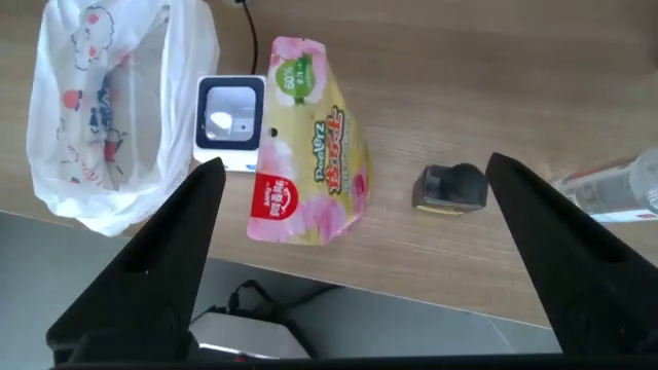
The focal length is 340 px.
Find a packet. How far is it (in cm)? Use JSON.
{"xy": [314, 171], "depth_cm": 29.4}
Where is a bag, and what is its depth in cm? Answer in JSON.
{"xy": [129, 50], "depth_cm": 50.5}
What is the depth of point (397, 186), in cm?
43.5
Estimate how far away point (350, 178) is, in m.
0.36
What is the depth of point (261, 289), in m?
1.17
